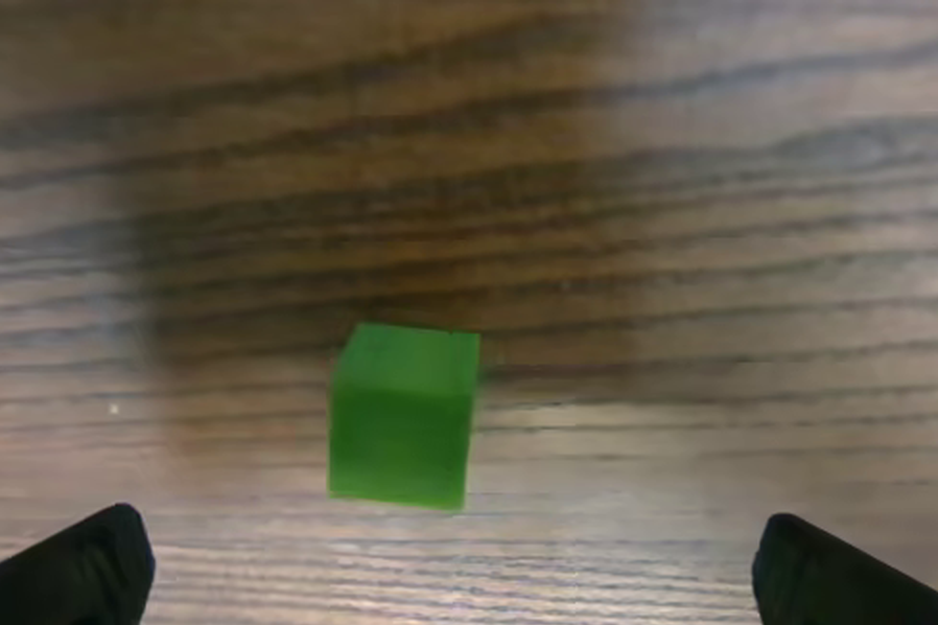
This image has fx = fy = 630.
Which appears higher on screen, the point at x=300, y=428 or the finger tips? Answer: the point at x=300, y=428
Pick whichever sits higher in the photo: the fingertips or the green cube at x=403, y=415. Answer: the green cube at x=403, y=415
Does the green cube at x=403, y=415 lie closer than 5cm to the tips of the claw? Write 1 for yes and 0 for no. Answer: 1
